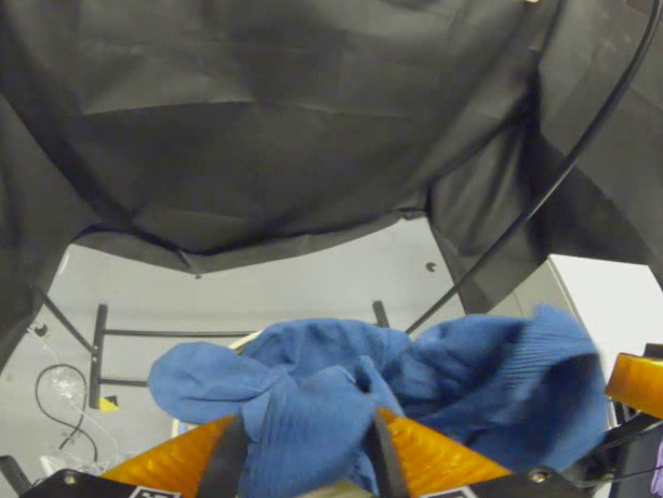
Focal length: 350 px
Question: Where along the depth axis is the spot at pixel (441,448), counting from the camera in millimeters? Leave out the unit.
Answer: 101

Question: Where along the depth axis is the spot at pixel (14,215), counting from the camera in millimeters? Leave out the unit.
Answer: 730

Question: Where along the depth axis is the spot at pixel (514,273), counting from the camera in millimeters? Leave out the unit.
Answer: 1312

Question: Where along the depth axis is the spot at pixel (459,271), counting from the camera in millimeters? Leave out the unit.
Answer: 1479

